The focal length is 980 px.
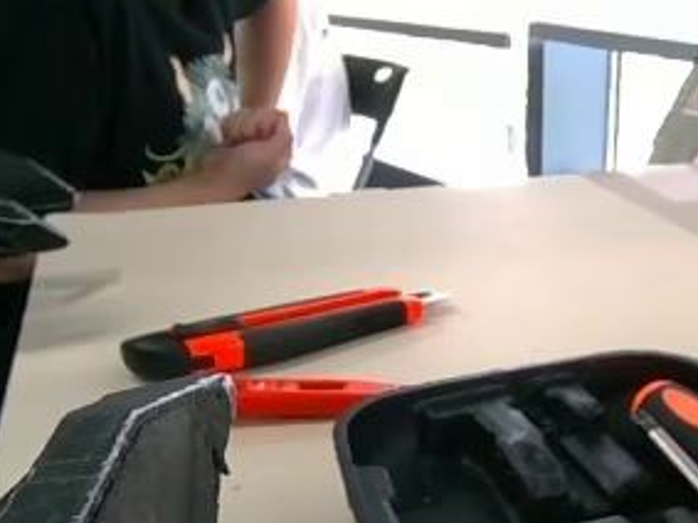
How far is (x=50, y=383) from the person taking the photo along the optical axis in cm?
43.1

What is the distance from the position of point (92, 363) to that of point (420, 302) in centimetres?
15.5

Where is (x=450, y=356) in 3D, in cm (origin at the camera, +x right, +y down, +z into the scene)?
(4.7, 4.3, 44.1)

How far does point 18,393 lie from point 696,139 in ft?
3.25

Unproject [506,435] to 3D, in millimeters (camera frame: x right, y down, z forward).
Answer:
(51, 56, 309)

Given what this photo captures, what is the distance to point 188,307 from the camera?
514mm

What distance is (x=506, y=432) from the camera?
310mm

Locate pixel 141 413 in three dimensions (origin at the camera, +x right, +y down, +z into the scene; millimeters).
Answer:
(-17, 12, 81)

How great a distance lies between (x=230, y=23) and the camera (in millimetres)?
1117

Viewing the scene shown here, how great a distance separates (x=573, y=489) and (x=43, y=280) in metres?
0.36

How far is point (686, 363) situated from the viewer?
34.3 centimetres

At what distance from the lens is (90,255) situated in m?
0.61

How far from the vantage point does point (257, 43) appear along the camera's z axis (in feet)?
3.87

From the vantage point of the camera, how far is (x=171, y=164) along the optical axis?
39.88 inches

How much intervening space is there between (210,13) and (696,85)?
0.59 meters

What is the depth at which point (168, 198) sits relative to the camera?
39.35 inches
